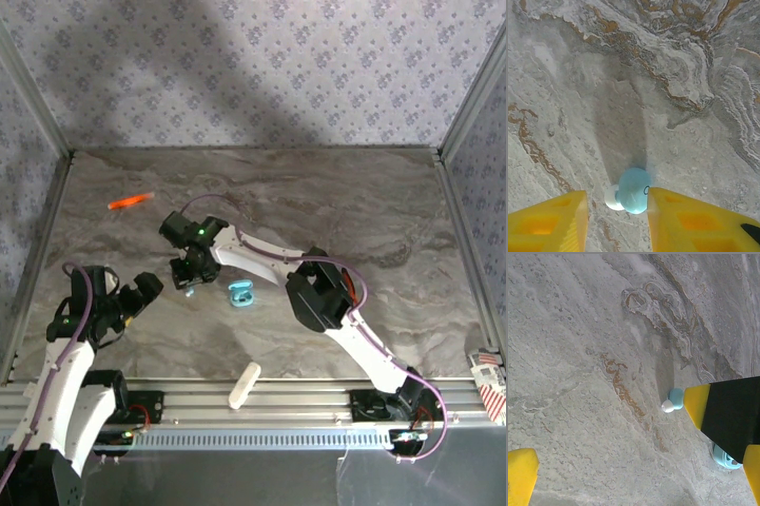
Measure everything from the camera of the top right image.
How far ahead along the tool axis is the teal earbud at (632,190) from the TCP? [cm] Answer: 1.2
